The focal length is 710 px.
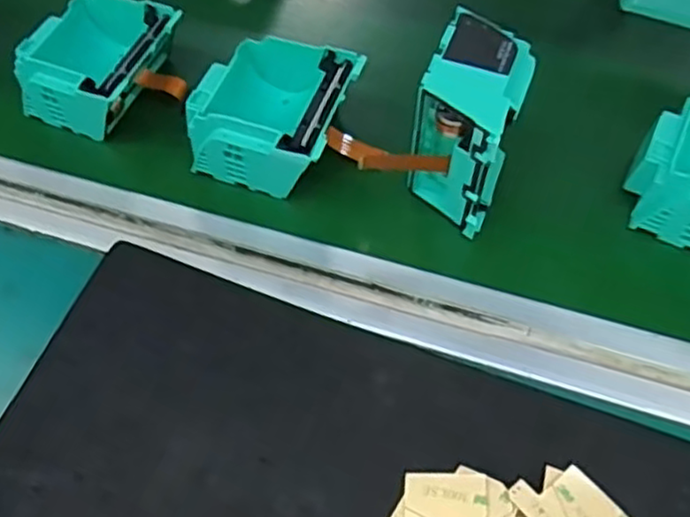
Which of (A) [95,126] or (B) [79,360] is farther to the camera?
(A) [95,126]

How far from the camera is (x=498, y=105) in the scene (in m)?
0.293

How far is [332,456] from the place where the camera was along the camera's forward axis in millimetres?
276

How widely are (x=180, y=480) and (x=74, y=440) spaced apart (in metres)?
0.047

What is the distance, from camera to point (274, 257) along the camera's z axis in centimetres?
33.5

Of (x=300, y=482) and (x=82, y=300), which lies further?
(x=82, y=300)

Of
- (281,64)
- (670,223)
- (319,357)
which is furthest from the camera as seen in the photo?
(281,64)

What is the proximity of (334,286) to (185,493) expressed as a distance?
0.365 feet

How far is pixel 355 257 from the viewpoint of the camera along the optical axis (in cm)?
34.1

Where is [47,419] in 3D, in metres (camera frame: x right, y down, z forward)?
(-0.121, 0.066, 0.281)

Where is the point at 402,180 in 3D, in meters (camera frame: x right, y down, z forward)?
(0.029, -0.039, 0.359)

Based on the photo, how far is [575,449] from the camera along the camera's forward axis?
27.5 cm

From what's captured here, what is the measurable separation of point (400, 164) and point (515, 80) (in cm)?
6.1

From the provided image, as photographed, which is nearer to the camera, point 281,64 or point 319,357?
point 319,357

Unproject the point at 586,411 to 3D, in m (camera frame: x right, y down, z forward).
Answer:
(0.095, 0.060, 0.285)

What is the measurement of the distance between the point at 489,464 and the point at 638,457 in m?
0.057

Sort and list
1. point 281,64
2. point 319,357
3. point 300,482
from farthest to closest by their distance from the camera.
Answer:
point 281,64 → point 319,357 → point 300,482

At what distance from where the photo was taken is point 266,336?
0.990 ft

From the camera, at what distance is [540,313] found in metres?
0.320

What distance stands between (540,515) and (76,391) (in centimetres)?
18.7

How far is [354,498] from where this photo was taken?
0.265 meters

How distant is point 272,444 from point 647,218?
201 millimetres

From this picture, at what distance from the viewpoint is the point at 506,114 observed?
29.2cm
